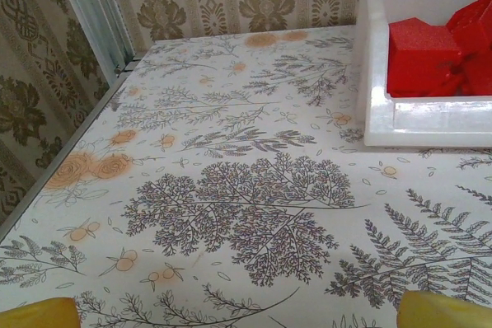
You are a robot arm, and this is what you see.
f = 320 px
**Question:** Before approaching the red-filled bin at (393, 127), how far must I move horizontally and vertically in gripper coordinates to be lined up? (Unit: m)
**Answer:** Right by 0.095 metres and up by 0.024 metres

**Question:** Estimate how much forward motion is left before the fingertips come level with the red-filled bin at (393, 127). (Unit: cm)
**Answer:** 12.0 centimetres

